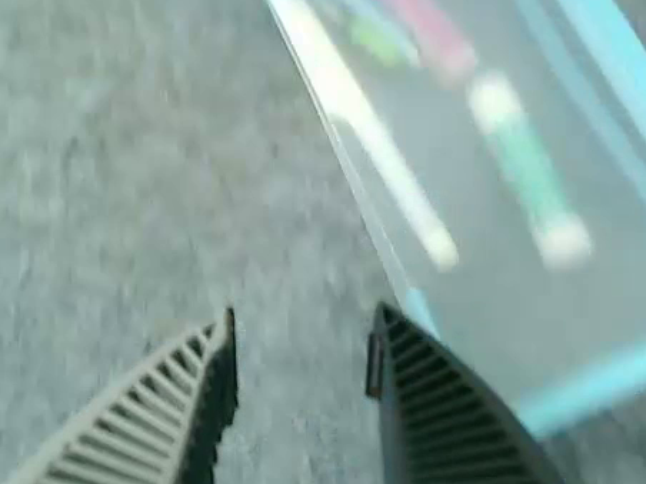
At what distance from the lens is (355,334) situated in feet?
0.78

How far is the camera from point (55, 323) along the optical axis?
0.24 metres

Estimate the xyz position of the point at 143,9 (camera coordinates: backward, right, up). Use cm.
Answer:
(-27.2, -7.6, 9.9)

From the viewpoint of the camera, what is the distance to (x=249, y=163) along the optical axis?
0.838 feet

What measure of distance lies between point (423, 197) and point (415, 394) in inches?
5.91

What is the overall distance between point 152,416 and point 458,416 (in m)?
0.04

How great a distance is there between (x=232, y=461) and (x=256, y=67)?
0.15 m

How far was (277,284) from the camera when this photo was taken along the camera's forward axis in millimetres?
243

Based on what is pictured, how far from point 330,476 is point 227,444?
0.123ft

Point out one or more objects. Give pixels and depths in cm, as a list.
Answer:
- pouch (513, 154): 24.6 cm

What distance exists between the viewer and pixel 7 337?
0.23 meters

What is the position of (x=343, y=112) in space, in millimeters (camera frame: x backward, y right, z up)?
(-255, 8, 51)

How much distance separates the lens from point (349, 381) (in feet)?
0.77

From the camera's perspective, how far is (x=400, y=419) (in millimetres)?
98

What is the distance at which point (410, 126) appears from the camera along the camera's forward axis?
0.25m
